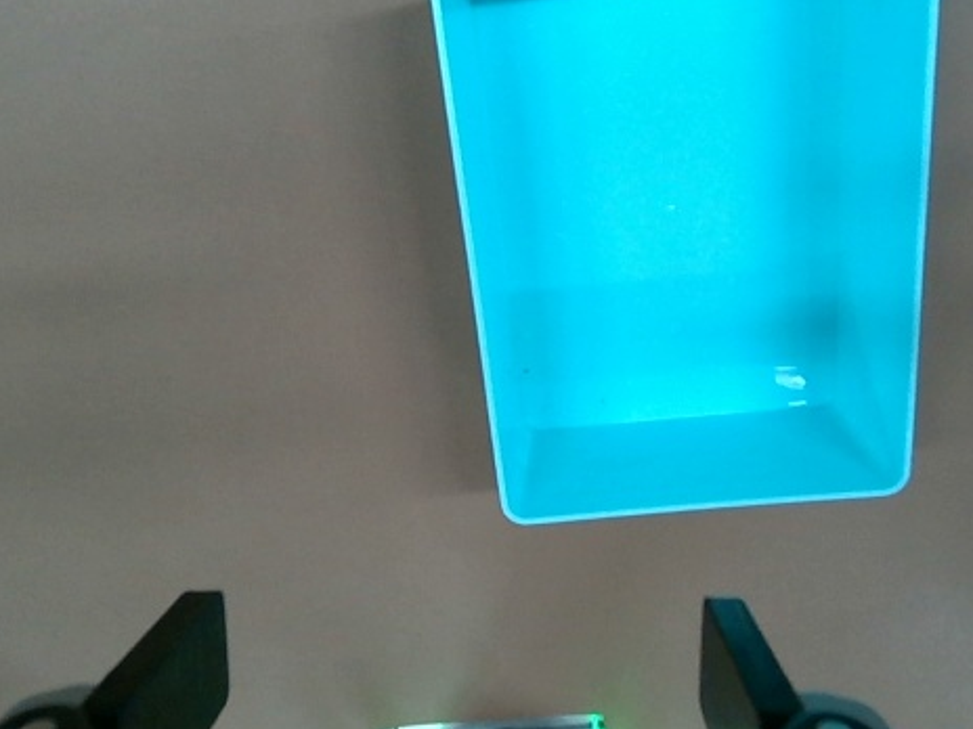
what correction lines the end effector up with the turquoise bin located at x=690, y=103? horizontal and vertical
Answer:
11.6 centimeters right, then 15.1 centimeters up
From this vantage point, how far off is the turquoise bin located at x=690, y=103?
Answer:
49.8 centimeters
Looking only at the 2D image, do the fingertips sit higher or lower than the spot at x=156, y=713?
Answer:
higher
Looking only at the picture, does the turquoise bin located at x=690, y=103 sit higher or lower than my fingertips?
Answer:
higher
